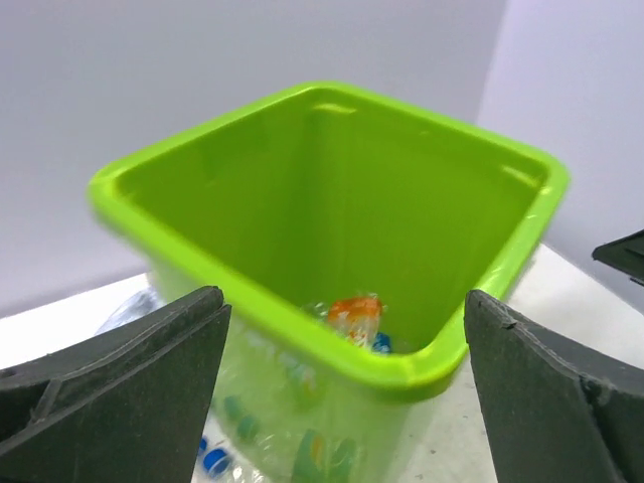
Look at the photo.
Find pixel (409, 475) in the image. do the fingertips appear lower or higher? higher
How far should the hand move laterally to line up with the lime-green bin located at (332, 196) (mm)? 31 mm to the left
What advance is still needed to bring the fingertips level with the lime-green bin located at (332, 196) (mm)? 319 mm
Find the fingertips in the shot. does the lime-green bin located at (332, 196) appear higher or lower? higher
